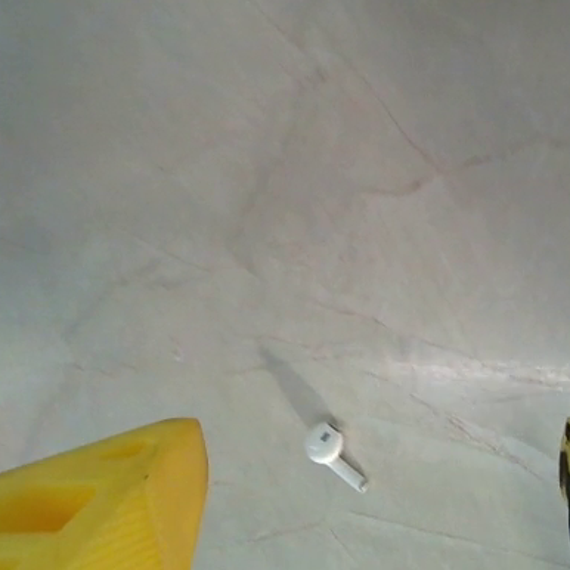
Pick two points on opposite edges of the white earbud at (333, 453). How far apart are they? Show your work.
True size ≈ 3.3 cm
Edges: (310, 430), (365, 486)
Apparent size = √((365 - 310)² + (486 - 430)²) = 78 px
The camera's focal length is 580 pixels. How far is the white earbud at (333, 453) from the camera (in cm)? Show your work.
Distance from the camera = focal length × true size / apparent size = 580 × 3.3 / 78 = 24.5 cm
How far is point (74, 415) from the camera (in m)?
0.350
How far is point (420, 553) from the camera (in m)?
0.242
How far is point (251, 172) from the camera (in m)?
0.240
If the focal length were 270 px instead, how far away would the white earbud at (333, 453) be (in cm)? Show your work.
Distance from the camera = focal length × true size / apparent size = 270 × 3.3 / 78 = 11.4 cm
